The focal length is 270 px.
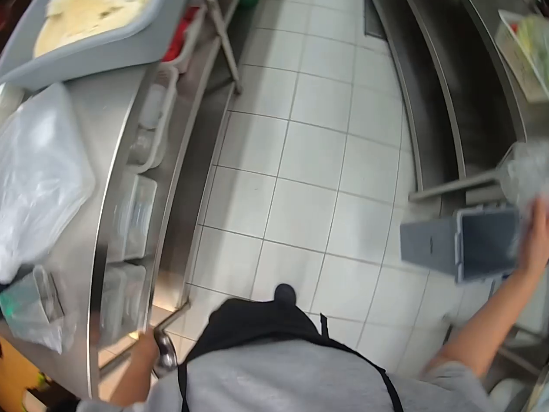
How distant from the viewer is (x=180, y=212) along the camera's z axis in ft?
3.674

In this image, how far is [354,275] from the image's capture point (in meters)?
1.235

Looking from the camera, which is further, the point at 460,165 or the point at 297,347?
the point at 460,165

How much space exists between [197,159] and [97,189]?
2.451ft

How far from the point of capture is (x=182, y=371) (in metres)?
0.205

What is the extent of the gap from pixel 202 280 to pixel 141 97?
99.8 cm

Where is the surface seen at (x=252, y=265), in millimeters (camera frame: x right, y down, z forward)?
(-103, 283, 1252)

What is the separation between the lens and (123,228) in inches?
23.99

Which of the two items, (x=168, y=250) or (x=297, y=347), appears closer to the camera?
(x=297, y=347)

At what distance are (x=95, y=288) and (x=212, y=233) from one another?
85.8 cm

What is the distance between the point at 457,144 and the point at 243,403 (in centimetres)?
101.3

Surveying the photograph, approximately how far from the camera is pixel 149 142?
695 mm

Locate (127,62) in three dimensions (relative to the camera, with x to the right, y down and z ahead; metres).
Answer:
(-0.274, -0.283, 0.404)

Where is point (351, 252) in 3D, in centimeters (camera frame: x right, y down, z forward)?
(37.5, 22.0, 124.7)

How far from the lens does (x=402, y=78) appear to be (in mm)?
1191

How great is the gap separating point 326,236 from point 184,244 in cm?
65.4

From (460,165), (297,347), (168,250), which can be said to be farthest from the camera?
(168,250)

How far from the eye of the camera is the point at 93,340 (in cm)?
41.0

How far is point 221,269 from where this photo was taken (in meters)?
1.254

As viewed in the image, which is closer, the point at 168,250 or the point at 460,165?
the point at 460,165

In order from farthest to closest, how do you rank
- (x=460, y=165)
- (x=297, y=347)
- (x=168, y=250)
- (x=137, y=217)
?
(x=168, y=250) → (x=460, y=165) → (x=137, y=217) → (x=297, y=347)

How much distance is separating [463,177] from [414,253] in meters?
0.573

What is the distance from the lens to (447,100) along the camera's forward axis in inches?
32.12
